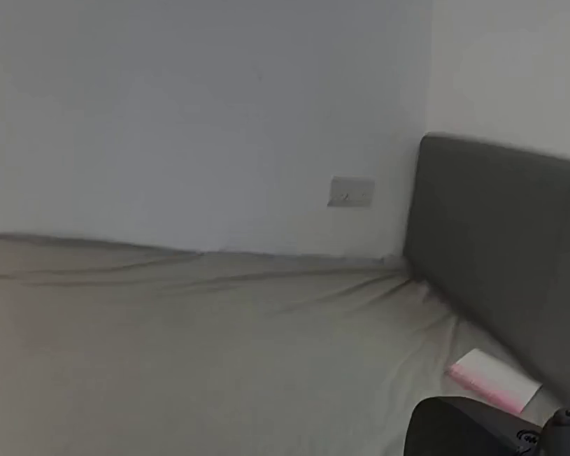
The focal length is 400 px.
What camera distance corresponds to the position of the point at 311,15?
128.3cm

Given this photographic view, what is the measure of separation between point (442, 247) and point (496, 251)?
0.268 meters

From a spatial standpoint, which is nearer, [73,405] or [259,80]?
[73,405]

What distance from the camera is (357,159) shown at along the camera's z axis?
1469 millimetres

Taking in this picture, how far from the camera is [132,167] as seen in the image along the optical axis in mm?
1290

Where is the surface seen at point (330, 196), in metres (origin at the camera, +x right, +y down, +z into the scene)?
(0.172, -0.114, 1.485)

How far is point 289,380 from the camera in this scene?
0.791 m

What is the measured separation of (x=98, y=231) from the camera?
1322mm

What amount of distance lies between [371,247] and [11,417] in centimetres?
135.6

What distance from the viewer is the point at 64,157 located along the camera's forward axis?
122.0 cm

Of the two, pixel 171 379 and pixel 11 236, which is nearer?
pixel 171 379

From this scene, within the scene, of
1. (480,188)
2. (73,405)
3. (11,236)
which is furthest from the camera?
(11,236)

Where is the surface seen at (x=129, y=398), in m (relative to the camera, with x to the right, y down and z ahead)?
(-0.272, 0.320, 0.648)

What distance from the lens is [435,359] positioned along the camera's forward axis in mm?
925

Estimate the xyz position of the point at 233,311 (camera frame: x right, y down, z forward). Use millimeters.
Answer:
(-131, 223, 1037)

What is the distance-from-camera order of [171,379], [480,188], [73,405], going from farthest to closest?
[480,188] > [171,379] > [73,405]

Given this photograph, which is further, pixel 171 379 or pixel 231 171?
pixel 231 171

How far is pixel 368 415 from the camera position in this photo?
716 millimetres

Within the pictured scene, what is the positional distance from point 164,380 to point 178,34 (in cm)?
108.0

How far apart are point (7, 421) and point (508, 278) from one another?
118.6 centimetres

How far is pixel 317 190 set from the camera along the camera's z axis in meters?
1.467

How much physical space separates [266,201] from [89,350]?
0.847 meters

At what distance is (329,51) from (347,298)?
2.770ft
